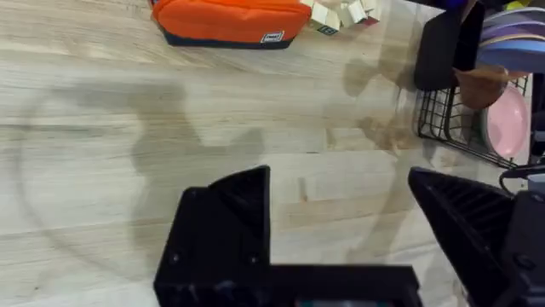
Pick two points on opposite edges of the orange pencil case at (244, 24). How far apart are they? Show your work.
True span ≈ 21.4 cm
Opposite edges: (159, 24), (304, 24)
Apparent span = 304 − 159 = 145 px
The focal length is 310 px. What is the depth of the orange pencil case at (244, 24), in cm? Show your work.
Distance = focal length × true span ÷ apparent span = 310 × 21.4 ÷ 145 = 45.8 cm
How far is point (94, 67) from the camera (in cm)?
42.6
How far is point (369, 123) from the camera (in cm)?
63.3
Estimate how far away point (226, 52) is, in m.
0.502
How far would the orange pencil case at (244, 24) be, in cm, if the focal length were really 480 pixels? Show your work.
Distance = focal length × true span ÷ apparent span = 480 × 21.4 ÷ 145 = 70.8 cm
